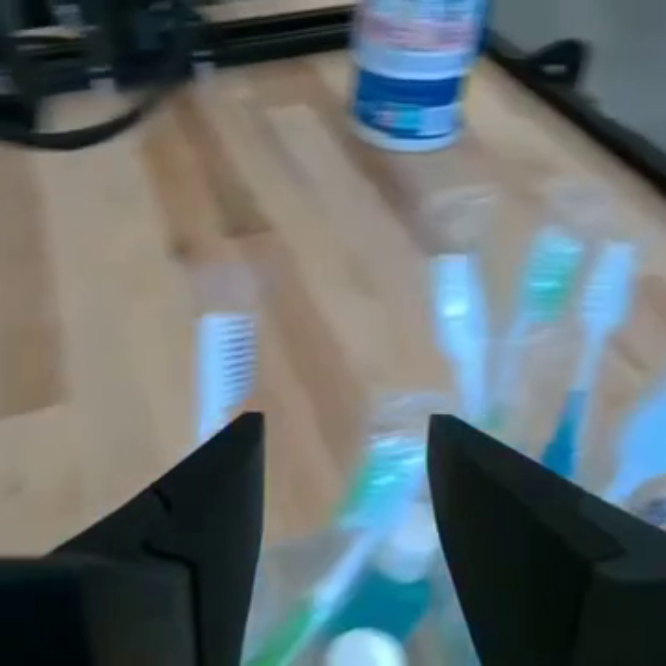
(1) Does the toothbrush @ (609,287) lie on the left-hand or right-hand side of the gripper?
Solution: right
